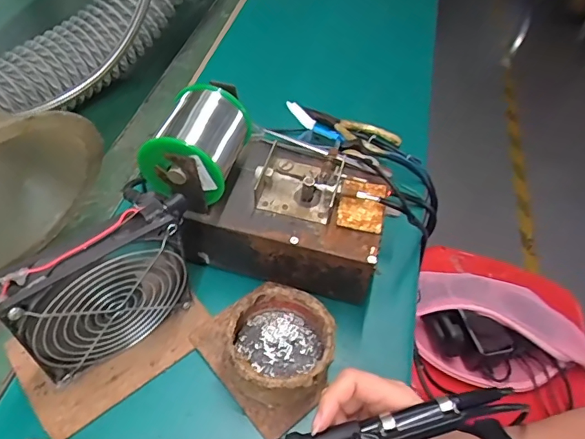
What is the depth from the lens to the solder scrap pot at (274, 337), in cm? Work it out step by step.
Edges: (272, 283), (272, 406)
True size across the view ≈ 9.8 cm
Size in the image = 406 - 283 = 123 px
Focal length ≈ 480 px
Distance from the camera = focal length * true size / size in the image = 480 * 9.8 / 123 = 38.2 cm
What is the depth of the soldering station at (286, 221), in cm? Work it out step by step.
Edges: (184, 214), (377, 263)
True size across the view ≈ 18.1 cm
Size in the image = sqrt((377 - 184)^2 + (263 - 214)^2) = 199 px
Distance from the camera = focal length * true size / size in the image = 480 * 18.1 / 199 = 43.7 cm
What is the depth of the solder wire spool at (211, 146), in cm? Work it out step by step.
Edges: (219, 87), (167, 196)
True size across the view ≈ 10.0 cm
Size in the image = sqrt((219 - 167)^2 + (196 - 87)^2) = 121 px
Distance from the camera = focal length * true size / size in the image = 480 * 10.0 / 121 = 39.7 cm
